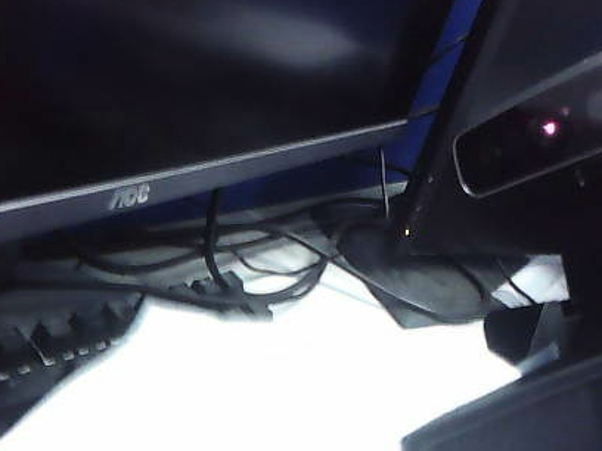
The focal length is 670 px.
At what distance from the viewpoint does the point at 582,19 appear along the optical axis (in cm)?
52.0

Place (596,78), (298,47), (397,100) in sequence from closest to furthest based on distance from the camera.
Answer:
(596,78) < (298,47) < (397,100)

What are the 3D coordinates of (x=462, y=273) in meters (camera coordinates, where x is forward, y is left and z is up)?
(0.627, -0.150, -0.045)

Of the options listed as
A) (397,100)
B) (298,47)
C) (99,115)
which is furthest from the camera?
(397,100)

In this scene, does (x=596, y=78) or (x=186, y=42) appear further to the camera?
(x=186, y=42)

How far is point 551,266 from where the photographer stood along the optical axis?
672 millimetres

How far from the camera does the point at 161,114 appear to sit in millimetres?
297

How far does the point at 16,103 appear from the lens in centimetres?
23.5

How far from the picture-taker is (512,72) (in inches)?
20.26

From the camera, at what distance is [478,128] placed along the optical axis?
0.22 metres

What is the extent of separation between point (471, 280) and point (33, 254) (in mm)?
380

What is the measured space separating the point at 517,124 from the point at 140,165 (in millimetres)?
164

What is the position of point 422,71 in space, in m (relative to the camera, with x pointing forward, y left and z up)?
(0.509, -0.090, 0.114)

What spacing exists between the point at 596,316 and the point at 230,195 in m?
0.43

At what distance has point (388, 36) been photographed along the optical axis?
43.9 centimetres

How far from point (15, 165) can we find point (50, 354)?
0.12 meters

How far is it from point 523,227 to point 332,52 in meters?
0.31

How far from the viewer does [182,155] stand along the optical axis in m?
0.32

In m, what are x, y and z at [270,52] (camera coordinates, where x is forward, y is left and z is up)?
(0.343, 0.015, 0.087)

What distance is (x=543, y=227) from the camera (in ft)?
2.09

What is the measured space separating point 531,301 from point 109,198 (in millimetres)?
424

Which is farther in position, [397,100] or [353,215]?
[353,215]

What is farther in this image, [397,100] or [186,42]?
[397,100]
